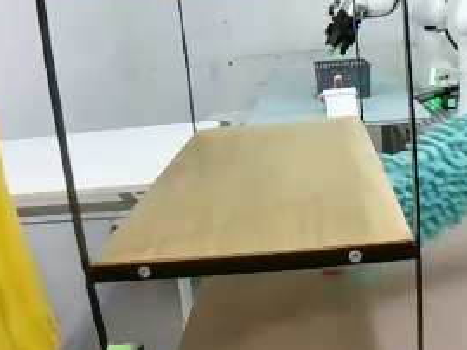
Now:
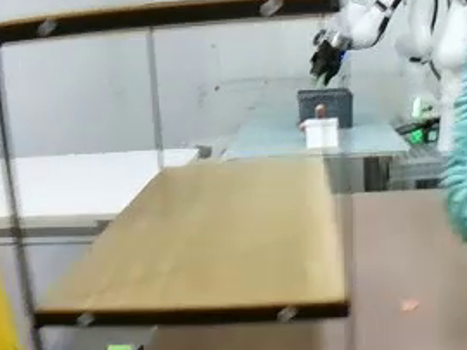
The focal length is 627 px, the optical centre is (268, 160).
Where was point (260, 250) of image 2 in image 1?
[314, 199]
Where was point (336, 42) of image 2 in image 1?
[352, 11]
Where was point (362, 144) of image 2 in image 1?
[380, 113]
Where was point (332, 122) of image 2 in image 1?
[351, 91]
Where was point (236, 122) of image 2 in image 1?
[251, 97]
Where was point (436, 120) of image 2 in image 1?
[455, 87]
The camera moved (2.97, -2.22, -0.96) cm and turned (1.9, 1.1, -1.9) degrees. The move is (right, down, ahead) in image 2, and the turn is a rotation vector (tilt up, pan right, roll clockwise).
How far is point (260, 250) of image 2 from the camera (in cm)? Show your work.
In image 1: (314, 199)
Lens distortion: small
With the camera's turn undone = (314, 199) rotated by (-1.9, -1.1, 1.9) degrees = (300, 221)
Disparity in x = 300 - 260 = 40 px
Pixels from centre = 300 - 268 = 32 px
Depth = (focal length * move right - pixels from centre * move ahead) / disparity = (627 * 2.97 - 32 * (-0.96)) / 40 = (1862.19 - (-30.72)) / 40 = 1892.91 / 40 = 47.3 cm
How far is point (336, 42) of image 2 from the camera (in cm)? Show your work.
In image 1: (352, 11)
Lens distortion: small
With the camera's turn undone = (352, 11) rotated by (-1.9, -1.1, 1.9) degrees = (344, 36)
Disparity in x = 344 - 336 = 8 px, too small to triangulate
Estimated depth ≈ 227.3 cm
